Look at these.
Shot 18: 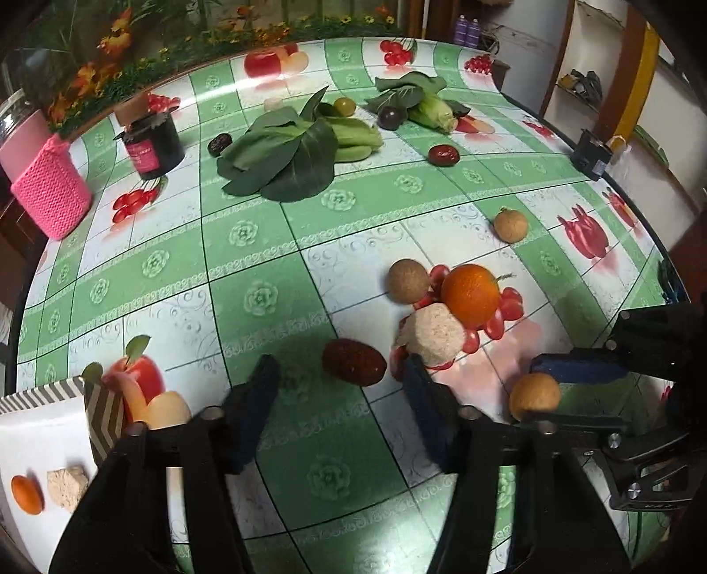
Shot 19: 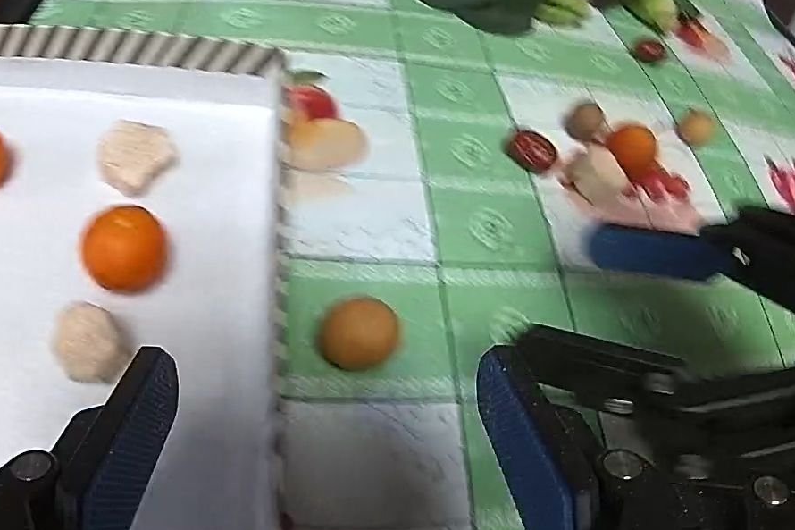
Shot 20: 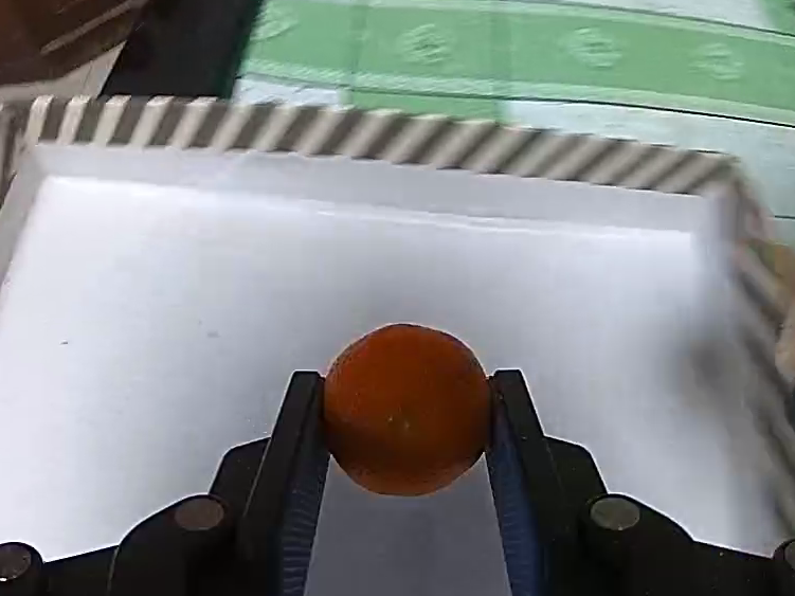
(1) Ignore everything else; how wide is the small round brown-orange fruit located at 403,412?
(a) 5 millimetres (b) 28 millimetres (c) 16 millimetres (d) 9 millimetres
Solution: b
